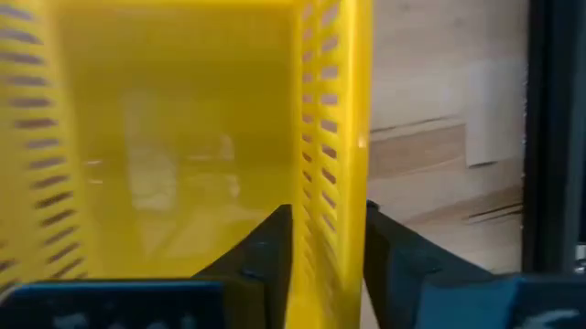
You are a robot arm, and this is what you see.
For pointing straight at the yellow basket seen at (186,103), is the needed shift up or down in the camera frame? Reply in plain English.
To aim directly at the yellow basket seen at (186,103), the end effector must shift, in its own camera frame, up.
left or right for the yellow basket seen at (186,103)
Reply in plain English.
To grasp the yellow basket seen at (186,103), the jaws have to slide left.
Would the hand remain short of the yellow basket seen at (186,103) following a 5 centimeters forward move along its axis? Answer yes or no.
No
